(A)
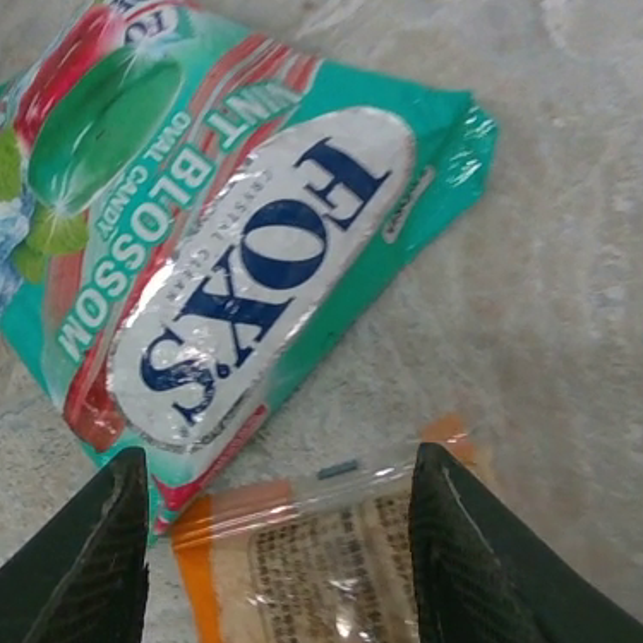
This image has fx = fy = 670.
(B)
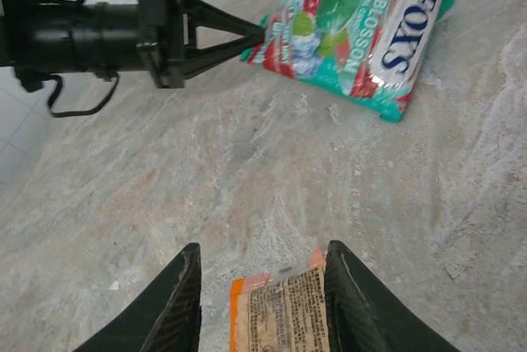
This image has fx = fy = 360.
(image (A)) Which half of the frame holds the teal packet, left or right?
left
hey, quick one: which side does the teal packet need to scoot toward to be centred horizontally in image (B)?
left
